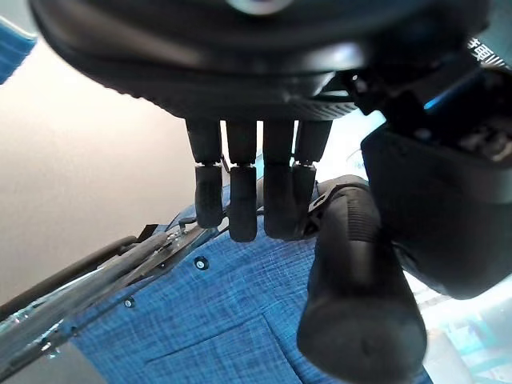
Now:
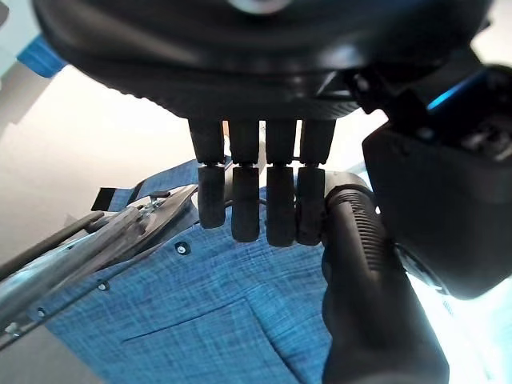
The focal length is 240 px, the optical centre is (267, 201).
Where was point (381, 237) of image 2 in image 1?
on the gripper
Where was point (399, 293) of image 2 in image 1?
on the gripper
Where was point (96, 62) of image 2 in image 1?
on the gripper
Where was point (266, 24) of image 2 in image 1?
on the gripper
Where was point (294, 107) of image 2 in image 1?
on the gripper
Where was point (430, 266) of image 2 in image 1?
on the gripper
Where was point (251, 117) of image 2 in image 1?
on the gripper
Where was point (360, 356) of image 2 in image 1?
on the gripper
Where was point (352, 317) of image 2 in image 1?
on the gripper
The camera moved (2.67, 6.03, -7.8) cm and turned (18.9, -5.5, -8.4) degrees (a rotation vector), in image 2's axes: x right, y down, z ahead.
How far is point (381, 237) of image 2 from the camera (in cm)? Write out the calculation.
Same point in image 1: it moves with the camera, so can't triangulate
Depth by eye ≈ 8.3 cm
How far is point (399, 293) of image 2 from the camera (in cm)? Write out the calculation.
Same point in image 1: it moves with the camera, so can't triangulate
Depth by eye ≈ 6.7 cm
